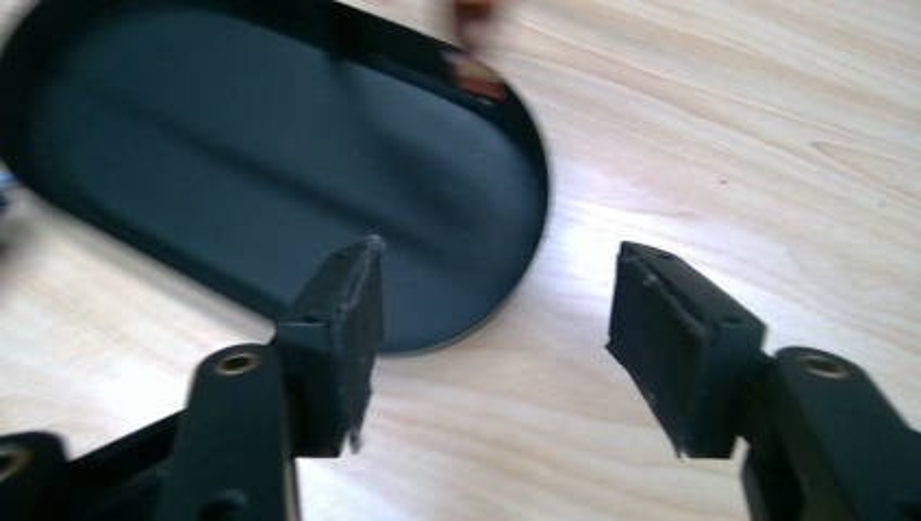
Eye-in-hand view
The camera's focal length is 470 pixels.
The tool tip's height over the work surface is 11.3 centimetres.
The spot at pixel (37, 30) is 2.0 centimetres above the work surface.
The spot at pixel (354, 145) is 0.0 centimetres above the work surface.
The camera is 22.3 centimetres above the work surface.
